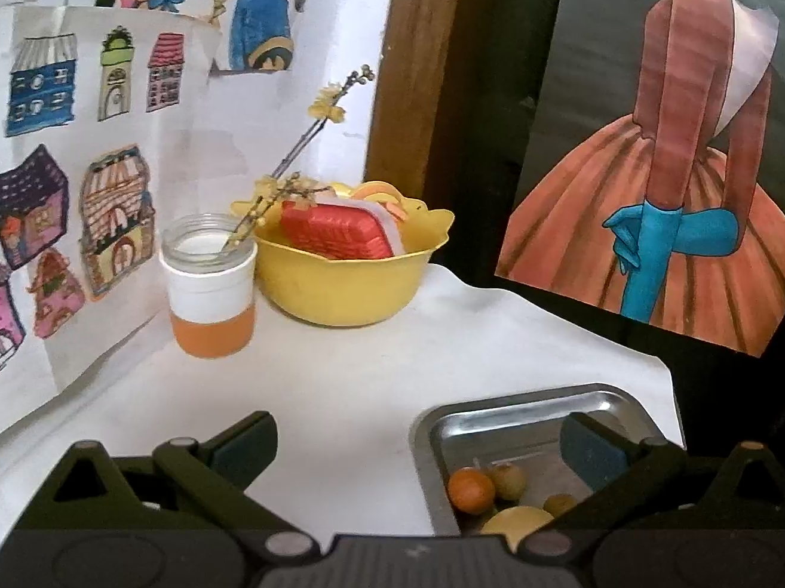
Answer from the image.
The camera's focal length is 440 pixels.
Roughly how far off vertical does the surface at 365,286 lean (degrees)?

Roughly 19 deg

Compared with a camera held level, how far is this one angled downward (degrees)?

Roughly 30 deg

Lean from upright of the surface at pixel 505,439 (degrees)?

Roughly 86 deg

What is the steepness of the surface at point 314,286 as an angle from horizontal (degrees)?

Roughly 72 deg

